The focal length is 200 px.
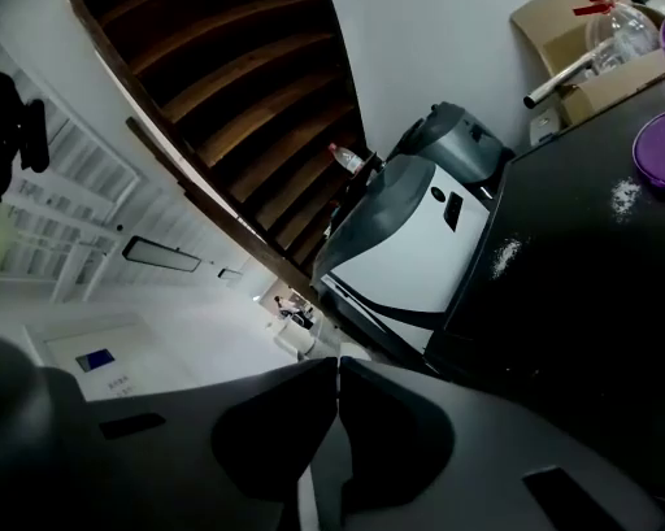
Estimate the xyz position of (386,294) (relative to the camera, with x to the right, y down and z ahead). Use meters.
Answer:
(0.150, 0.080, 0.533)

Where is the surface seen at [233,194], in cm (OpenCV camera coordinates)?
(-57.7, -41.1, 103.5)

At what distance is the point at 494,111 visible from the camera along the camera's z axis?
0.766 m

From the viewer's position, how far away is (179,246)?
221.2 cm

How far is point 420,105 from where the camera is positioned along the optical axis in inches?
40.93

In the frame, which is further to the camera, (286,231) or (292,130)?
(286,231)

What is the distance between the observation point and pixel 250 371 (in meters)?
2.226

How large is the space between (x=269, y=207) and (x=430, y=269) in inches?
45.69

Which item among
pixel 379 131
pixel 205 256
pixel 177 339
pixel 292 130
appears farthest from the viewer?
pixel 205 256

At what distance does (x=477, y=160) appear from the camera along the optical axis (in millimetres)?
710

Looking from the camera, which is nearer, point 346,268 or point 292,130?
point 346,268

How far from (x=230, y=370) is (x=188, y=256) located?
1.414 metres

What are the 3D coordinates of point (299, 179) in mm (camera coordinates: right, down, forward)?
(-246, -628, 1362)

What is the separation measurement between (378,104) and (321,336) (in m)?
3.650

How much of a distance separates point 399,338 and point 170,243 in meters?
2.633

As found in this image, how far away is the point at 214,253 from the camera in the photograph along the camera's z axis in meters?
3.277

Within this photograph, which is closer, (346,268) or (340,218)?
(346,268)

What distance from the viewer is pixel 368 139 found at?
1.542 metres

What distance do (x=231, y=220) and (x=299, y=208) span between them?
1.816 feet

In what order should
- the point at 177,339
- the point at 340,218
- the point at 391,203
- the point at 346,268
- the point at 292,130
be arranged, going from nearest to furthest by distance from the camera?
1. the point at 391,203
2. the point at 346,268
3. the point at 340,218
4. the point at 292,130
5. the point at 177,339

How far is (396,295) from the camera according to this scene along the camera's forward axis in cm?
51.4

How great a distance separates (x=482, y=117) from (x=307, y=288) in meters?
1.720

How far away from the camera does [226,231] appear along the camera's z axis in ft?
4.885
